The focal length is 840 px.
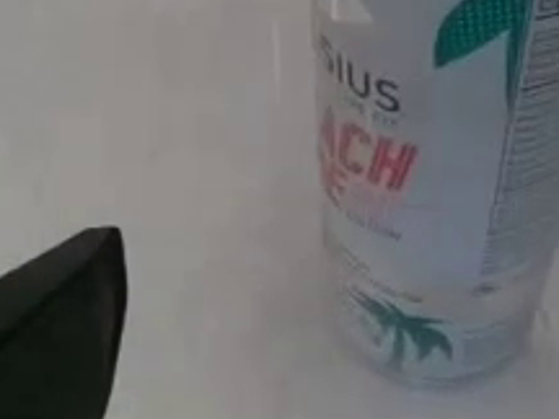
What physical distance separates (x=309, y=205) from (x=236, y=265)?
30 millimetres

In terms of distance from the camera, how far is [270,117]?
284 millimetres

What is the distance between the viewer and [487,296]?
185mm

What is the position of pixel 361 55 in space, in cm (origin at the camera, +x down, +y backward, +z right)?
(-2.7, -14.3, 1.4)

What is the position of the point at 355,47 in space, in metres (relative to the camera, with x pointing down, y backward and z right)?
(-0.028, -0.142, 0.013)

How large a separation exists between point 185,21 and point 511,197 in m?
0.194

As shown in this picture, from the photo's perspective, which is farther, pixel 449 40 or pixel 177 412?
pixel 177 412

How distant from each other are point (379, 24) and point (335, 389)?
11.4 centimetres

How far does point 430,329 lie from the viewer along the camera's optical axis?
0.196 meters

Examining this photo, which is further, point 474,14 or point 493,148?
point 493,148

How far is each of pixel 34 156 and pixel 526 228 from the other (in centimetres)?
17.5

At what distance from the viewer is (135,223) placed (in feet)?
0.853

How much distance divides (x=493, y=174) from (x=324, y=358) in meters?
0.089

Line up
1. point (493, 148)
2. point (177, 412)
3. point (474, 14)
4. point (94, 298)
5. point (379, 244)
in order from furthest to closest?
point (177, 412) → point (379, 244) → point (493, 148) → point (474, 14) → point (94, 298)

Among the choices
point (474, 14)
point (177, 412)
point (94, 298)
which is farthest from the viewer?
point (177, 412)

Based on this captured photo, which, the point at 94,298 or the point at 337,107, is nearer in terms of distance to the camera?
the point at 94,298

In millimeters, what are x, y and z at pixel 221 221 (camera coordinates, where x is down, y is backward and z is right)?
(3, -258, -17)

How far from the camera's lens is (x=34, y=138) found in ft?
0.944

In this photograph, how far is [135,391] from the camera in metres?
0.225

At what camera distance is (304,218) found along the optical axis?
0.256 m

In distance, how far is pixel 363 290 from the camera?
196 millimetres

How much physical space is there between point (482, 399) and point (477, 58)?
0.362 feet

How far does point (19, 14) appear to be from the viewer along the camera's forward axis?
13.17 inches
